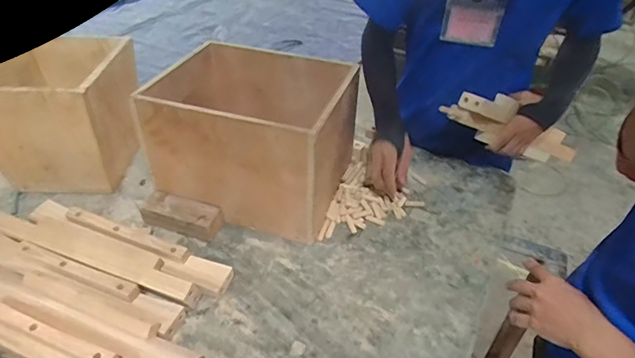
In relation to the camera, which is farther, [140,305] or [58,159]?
[58,159]

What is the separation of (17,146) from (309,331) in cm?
63.7

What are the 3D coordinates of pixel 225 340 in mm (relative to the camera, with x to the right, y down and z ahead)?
(-134, 235, 624)

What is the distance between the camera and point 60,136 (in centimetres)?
78.2

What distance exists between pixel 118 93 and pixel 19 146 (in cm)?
20.3

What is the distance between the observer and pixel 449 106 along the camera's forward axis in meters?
0.834

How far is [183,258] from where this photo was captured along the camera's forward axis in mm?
686

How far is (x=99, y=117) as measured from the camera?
0.792 meters

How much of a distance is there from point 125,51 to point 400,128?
58.0cm

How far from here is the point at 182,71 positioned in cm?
81.8

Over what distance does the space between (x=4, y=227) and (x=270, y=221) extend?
1.469 ft

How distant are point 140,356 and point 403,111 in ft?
2.326

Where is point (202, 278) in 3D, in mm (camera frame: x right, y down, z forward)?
(-182, 157, 678)

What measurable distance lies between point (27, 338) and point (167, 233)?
0.866 feet

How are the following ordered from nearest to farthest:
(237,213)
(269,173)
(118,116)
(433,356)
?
(433,356) < (269,173) < (237,213) < (118,116)

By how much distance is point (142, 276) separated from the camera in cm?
65.2

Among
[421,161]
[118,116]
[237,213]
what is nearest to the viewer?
[237,213]

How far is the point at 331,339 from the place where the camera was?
628 millimetres

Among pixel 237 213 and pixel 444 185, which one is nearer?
pixel 237 213

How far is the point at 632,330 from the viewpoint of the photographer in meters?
0.489

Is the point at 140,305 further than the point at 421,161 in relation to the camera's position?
No

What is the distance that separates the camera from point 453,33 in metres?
0.825

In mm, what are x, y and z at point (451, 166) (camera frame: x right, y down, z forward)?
(303, -28, 970)
